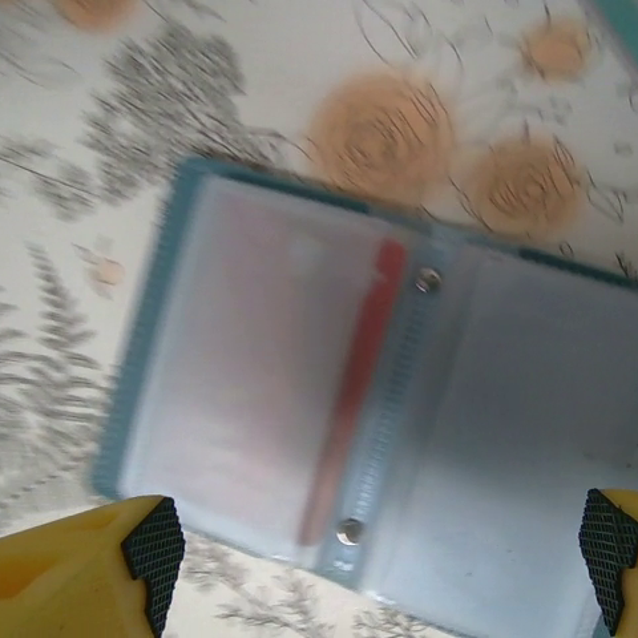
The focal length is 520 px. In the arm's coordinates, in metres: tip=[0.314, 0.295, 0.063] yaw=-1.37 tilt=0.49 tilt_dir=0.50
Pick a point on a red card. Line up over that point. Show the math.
Red card: pixel (352, 400)
Going straight down, the gripper lands at: (404, 462)
Gap right in the picture ≈ -0.013 m
Gap up in the picture ≈ 0.016 m
Picture right, in the arm's axes = (cos(yaw), sin(yaw)) = (cos(-1.37), sin(-1.37)) = (0.199, -0.980)
Picture up, in the arm's axes = (-sin(yaw), cos(yaw)) = (0.980, 0.199)
Move = gap right * picture right + gap up * picture up = -0.013 * (0.199, -0.980) + 0.016 * (0.980, 0.199) = (0.013, 0.016) m
Goal = tip + move = (0.314, 0.295) + (0.013, 0.016) = (0.327, 0.311) m
Length of the move = sqrt(0.013^2 + 0.016^2) = 0.021 m
Lined up to begin with (within 0.02 m)? 0.021 >= 0.02, so no
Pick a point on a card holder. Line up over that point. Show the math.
Card holder: pixel (411, 412)
Going straight down, the gripper lands at: (404, 462)
Gap right in the picture ≈ 0.002 m
Gap up in the picture ≈ 0.013 m
Picture right, in the arm's axes = (cos(yaw), sin(yaw)) = (cos(-1.37), sin(-1.37)) = (0.199, -0.980)
Picture up, in the arm's axes = (-sin(yaw), cos(yaw)) = (0.980, 0.199)
Move = gap right * picture right + gap up * picture up = 0.002 * (0.199, -0.980) + 0.013 * (0.980, 0.199) = (0.013, 0.001) m
Goal = tip + move = (0.314, 0.295) + (0.013, 0.001) = (0.327, 0.296) m
Length of the move = sqrt(0.013^2 + 0.001^2) = 0.013 m
Lined up to begin with (within 0.02 m)? 0.013 < 0.02, so yes
